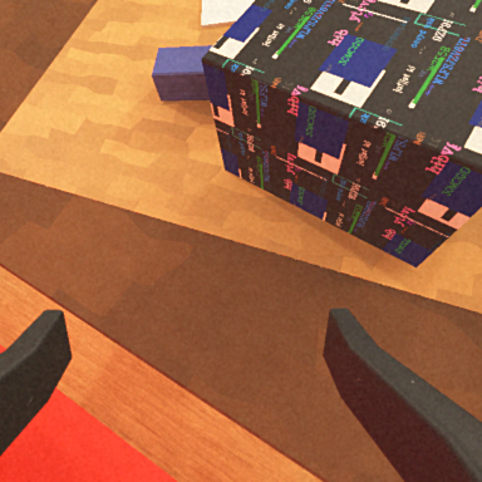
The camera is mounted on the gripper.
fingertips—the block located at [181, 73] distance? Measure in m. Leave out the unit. 0.236
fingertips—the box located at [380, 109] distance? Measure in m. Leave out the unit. 0.122
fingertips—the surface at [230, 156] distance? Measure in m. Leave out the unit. 0.166
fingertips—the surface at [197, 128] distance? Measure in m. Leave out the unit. 0.220
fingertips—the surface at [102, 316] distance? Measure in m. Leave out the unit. 0.150
